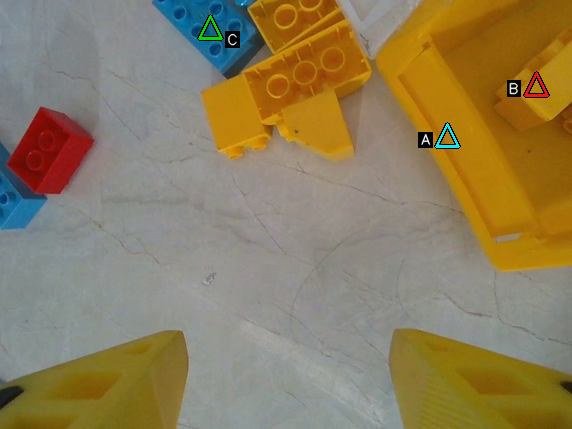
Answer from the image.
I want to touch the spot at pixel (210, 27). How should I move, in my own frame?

4.4 cm to the left, 8.1 cm up and 16.2 cm forward, relative to the hand.

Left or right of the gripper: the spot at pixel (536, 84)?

Hmm, right.

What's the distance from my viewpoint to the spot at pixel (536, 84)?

Looks like 15.2 cm.

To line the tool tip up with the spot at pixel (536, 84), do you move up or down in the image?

Up from the camera's view.

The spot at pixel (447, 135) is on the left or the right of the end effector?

Confirmed: right.

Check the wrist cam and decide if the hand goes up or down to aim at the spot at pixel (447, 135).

Up.

